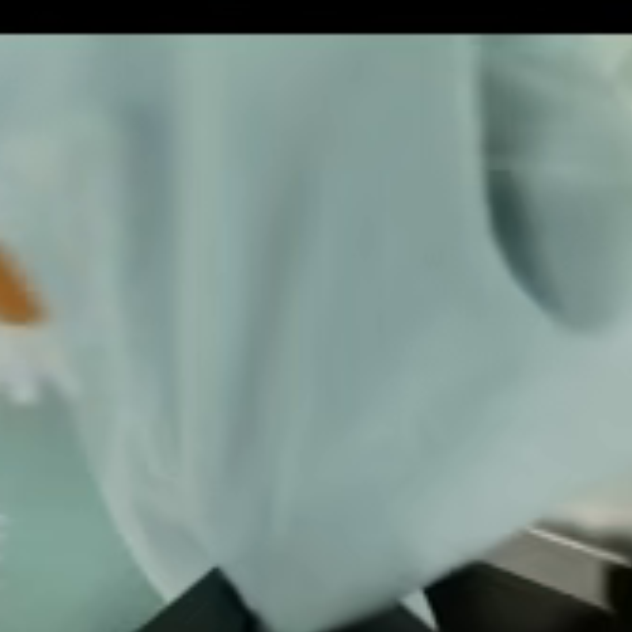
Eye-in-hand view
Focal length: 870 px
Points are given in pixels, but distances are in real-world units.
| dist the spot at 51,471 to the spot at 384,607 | 321 mm |
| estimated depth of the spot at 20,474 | 436 mm |
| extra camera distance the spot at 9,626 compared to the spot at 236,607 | 328 mm |
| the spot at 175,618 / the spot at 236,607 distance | 13 mm |
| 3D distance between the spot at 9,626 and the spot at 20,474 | 109 mm |
